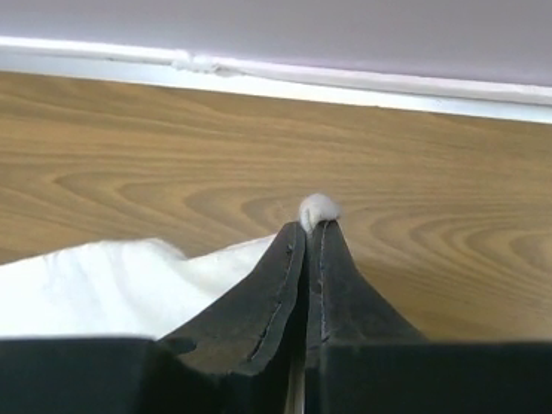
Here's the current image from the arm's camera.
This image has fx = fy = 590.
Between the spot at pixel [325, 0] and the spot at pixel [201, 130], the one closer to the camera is the spot at pixel [325, 0].
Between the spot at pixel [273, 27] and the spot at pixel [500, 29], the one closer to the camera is the spot at pixel [500, 29].
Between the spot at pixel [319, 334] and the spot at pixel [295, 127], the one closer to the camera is the spot at pixel [319, 334].
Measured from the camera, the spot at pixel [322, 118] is 31 centimeters away.
